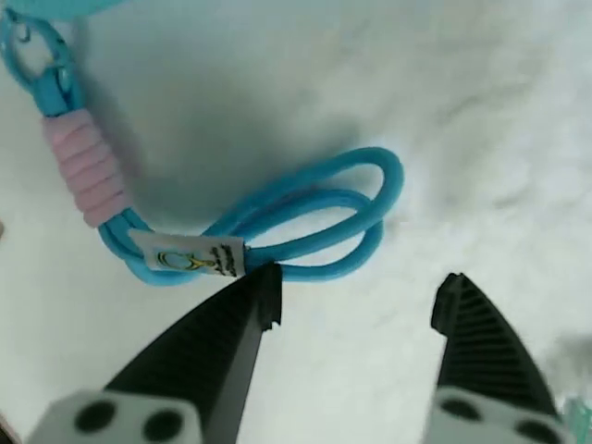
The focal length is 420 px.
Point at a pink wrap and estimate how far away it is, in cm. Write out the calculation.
Location: (84, 170)
Endpoints: (63, 116), (113, 215)
Size in pixels = √((113 - 63)² + (215 - 116)²) = 111 px
Actual size ≈ 3.2 cm
Depth = focal length × actual size / size in pixels = 420 × 3.2 / 111 = 12.1 cm
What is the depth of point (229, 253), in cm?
11.9
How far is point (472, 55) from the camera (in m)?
0.119
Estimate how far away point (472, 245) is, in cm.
14.0
